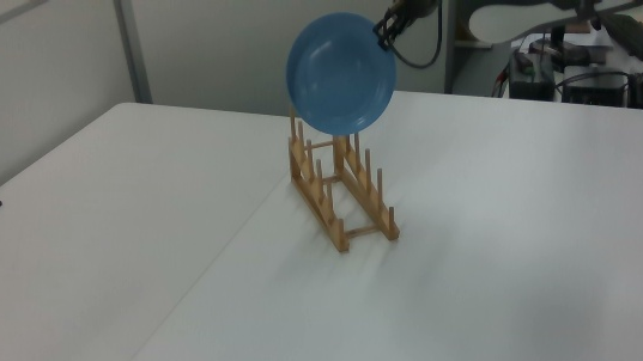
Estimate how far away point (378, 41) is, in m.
1.232
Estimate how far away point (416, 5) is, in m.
1.090
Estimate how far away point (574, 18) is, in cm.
92.3
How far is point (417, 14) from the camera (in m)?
1.112
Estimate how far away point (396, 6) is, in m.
1.113
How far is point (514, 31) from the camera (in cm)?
95.3
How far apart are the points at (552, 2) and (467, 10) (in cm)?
10.7
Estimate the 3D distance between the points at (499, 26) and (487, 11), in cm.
2.7
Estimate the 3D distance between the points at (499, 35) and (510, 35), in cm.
1.4
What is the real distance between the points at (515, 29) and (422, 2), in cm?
18.9
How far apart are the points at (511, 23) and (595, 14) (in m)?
0.101
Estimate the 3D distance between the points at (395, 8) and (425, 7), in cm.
4.8
